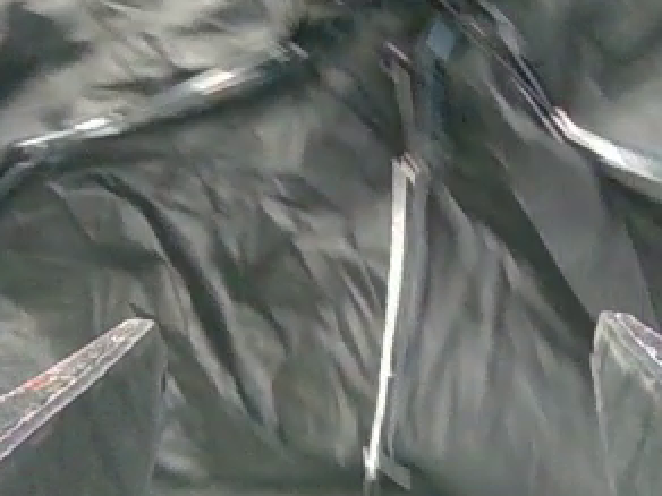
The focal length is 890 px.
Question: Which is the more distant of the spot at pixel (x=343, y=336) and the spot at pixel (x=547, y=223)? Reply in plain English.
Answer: Depth comparison of the spot at pixel (x=343, y=336) and the spot at pixel (x=547, y=223): the farther is the spot at pixel (x=343, y=336).

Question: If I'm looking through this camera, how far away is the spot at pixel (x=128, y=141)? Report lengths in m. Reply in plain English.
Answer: The camera is separated from the spot at pixel (x=128, y=141) by 0.429 m.

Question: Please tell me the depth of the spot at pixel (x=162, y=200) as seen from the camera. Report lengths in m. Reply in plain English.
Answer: From the lens, the spot at pixel (x=162, y=200) is about 0.423 m away.

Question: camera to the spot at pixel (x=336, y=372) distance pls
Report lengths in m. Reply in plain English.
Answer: Seen from the camera, the spot at pixel (x=336, y=372) lies at a depth of 0.398 m.

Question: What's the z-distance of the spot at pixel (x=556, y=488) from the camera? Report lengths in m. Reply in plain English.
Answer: The camera is separated from the spot at pixel (x=556, y=488) by 0.376 m.

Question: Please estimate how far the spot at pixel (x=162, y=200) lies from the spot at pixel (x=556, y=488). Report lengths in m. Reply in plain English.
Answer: The real-world distance between the spot at pixel (x=162, y=200) and the spot at pixel (x=556, y=488) is approximately 0.219 m.

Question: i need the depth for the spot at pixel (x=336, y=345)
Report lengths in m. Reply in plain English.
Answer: The camera sees the spot at pixel (x=336, y=345) at a depth of 0.395 m.

